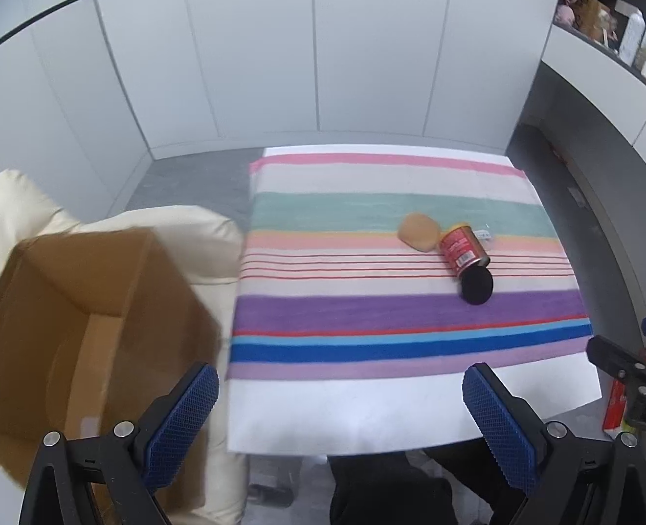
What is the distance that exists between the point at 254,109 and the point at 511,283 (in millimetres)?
1200

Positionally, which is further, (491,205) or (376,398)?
(491,205)

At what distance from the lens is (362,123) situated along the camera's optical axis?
3.974ft

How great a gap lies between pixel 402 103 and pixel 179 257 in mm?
1089

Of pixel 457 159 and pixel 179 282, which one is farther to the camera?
pixel 457 159

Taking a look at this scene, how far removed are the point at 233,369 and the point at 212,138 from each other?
4.165 ft

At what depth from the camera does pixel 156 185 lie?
125.8 centimetres

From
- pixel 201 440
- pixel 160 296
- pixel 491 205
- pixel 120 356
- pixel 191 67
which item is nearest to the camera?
pixel 120 356

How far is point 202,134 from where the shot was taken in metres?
1.272

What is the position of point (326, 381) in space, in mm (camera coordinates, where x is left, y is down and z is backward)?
(-3, 140, -334)

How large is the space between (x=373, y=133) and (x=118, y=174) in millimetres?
1188

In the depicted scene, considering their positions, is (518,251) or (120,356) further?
(518,251)

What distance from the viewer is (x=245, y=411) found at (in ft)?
1.035

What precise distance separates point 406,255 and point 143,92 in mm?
1376

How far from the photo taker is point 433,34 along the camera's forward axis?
2.689 ft

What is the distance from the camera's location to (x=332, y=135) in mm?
1274

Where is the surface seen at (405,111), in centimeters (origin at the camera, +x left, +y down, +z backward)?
(-34.2, -65.2, -113.4)

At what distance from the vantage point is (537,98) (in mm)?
1376

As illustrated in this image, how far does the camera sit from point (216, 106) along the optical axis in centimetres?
114.9

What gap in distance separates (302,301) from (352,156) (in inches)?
12.51

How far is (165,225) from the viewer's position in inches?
15.66

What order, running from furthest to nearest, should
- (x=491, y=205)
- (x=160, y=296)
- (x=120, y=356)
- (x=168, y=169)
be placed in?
(x=168, y=169)
(x=491, y=205)
(x=160, y=296)
(x=120, y=356)

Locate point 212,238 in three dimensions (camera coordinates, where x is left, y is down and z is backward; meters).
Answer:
(0.158, -0.035, -0.411)
